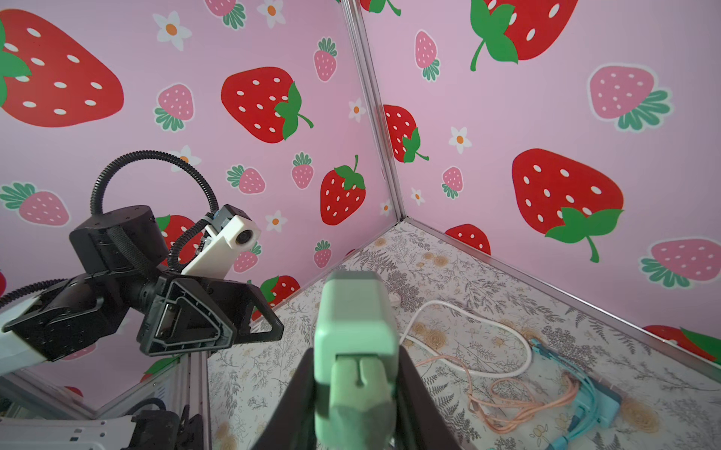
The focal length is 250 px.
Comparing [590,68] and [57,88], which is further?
[57,88]

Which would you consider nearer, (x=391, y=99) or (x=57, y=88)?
(x=57, y=88)

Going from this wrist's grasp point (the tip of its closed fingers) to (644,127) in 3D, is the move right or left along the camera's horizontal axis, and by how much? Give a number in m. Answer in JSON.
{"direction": "right", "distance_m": 0.386}

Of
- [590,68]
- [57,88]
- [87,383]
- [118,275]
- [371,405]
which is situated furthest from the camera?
[87,383]

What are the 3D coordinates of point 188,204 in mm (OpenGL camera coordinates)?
(-409, 33, -616)

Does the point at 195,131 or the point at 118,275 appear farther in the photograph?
the point at 195,131

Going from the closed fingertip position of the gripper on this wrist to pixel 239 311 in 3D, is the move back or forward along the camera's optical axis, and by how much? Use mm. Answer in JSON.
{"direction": "forward", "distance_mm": 219}

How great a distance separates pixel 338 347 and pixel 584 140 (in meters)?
0.51

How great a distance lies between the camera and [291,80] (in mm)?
648

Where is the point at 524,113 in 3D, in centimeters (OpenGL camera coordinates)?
(30.2, 17.9, -45.4)

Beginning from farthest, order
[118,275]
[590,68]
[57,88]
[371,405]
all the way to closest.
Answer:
[57,88] → [590,68] → [118,275] → [371,405]

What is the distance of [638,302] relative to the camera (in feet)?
1.43

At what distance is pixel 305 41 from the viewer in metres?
0.64

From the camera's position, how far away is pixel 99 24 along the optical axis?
46.1 centimetres

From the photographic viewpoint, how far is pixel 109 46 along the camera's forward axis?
0.47 metres

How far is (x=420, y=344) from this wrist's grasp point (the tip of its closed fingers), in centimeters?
49.2

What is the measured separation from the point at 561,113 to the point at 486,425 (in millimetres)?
480

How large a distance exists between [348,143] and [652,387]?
76.6 centimetres

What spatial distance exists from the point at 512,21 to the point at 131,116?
2.397 ft

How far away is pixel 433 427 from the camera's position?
0.203 feet

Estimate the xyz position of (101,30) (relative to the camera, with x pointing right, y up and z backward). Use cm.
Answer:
(-47.0, 32.7, -46.3)

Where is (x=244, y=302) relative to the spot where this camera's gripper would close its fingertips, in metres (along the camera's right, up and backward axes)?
(-0.138, -0.047, -0.220)

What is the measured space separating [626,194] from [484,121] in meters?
0.25

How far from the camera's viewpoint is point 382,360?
80 mm

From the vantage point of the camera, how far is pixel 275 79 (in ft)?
2.06

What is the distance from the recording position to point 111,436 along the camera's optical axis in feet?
1.22

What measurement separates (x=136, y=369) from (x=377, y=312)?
2.935 feet
